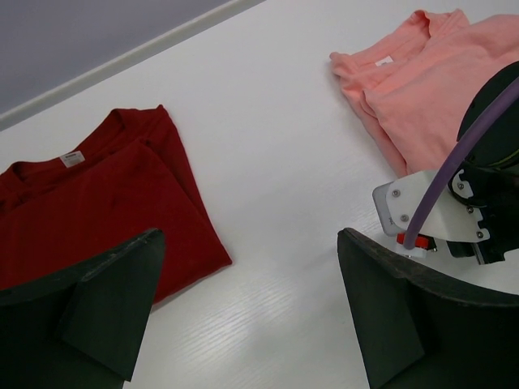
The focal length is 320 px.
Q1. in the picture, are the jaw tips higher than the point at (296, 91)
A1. No.

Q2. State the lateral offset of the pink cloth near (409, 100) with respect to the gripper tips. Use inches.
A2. 7.2 inches right.

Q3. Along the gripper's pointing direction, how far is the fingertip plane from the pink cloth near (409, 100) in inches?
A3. Around 9.5 inches.

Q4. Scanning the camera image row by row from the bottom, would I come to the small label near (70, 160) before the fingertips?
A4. No.

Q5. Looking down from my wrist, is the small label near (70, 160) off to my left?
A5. Yes.

